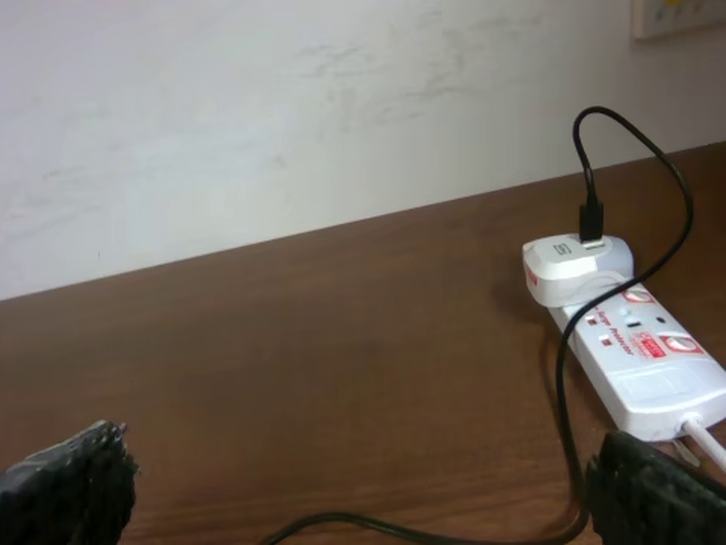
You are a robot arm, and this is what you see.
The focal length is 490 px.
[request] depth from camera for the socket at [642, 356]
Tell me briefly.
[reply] About 29.3 centimetres from the camera.
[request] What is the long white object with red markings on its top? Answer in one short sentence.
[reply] It is a power strip with a surge protector label.
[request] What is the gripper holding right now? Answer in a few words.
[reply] Nothing.
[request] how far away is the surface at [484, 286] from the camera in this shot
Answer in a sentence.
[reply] Its depth is about 44.0 centimetres.
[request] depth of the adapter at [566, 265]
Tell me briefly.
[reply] Approximately 34.1 centimetres.
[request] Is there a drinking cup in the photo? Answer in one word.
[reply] No
